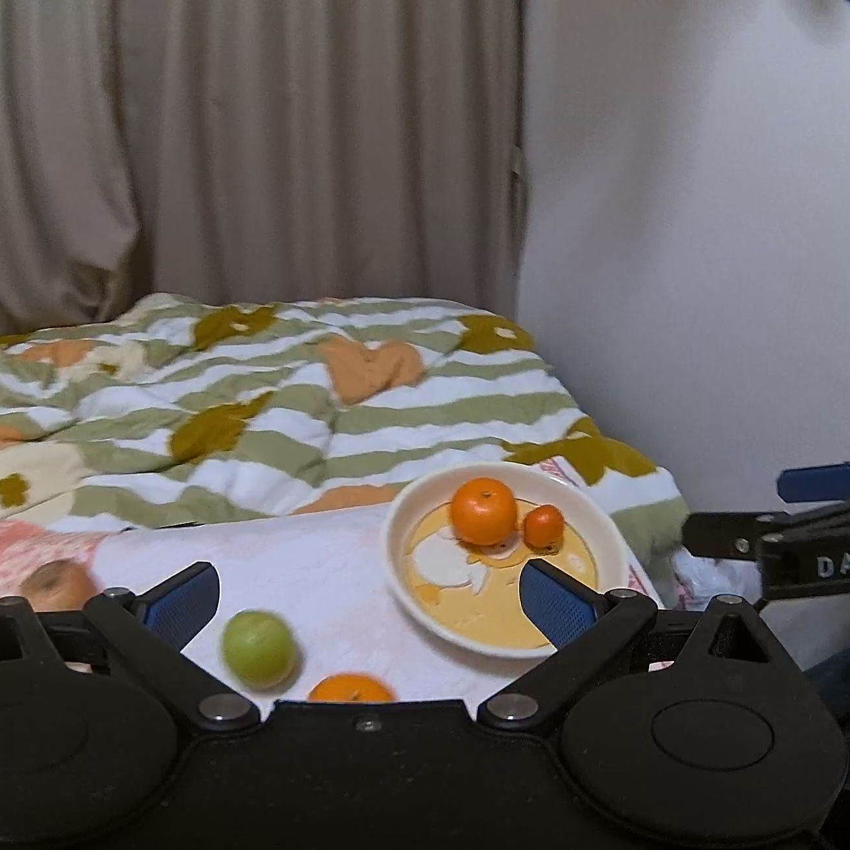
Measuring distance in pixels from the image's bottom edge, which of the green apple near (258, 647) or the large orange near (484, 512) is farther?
The large orange

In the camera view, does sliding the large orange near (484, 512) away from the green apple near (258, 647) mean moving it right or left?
Right

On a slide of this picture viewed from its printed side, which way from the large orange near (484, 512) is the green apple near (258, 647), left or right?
Left

